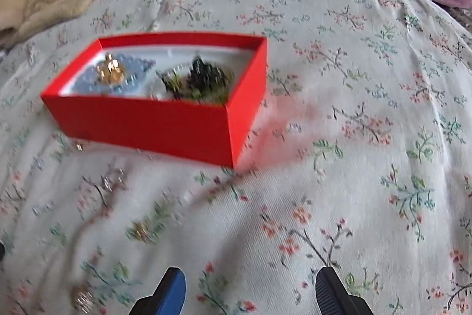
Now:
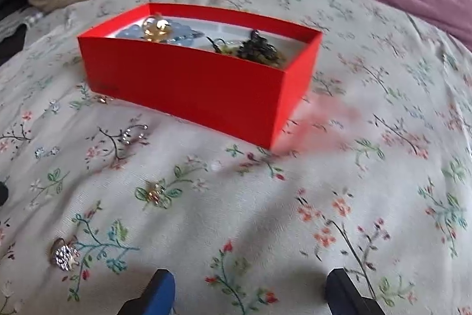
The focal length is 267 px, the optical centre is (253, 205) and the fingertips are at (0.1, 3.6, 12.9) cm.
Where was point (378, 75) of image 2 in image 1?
[336, 59]
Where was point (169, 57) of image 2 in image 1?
[124, 107]
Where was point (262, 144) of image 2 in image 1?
[226, 164]
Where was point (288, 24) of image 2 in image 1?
[232, 37]
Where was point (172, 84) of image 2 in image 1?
[134, 129]
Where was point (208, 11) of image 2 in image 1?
[156, 36]
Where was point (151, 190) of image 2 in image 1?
[139, 229]
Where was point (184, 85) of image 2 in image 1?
[144, 128]
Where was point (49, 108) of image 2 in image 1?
[34, 164]
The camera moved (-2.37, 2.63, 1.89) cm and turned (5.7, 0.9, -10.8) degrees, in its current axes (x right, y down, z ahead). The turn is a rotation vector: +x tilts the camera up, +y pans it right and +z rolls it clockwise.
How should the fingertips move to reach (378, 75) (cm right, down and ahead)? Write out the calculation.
In image 1: (336, 59)
Lens distortion: too large to triangulate
Estimated depth ≈ 23.3 cm
Right of the camera ≈ 13.1 cm
Down from the camera ≈ -13.5 cm
Offset = (right, down, depth) - fingertips = (13.1, -13.5, 23.3) - (0.1, 3.6, 12.9) = (13.0, -17.1, 10.4) cm
Is that point where the fingertips would close? no
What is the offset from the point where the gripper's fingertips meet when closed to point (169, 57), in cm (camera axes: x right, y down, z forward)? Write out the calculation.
In image 1: (124, 107)
Lens distortion: too large to triangulate
Estimated depth ≈ 14.1 cm
Right of the camera ≈ -5.2 cm
Down from the camera ≈ -9.1 cm
Offset = (right, down, depth) - fingertips = (-5.2, -9.1, 14.1) - (0.1, 3.6, 12.9) = (-5.3, -12.7, 1.2) cm
Is that point where the fingertips would close? no
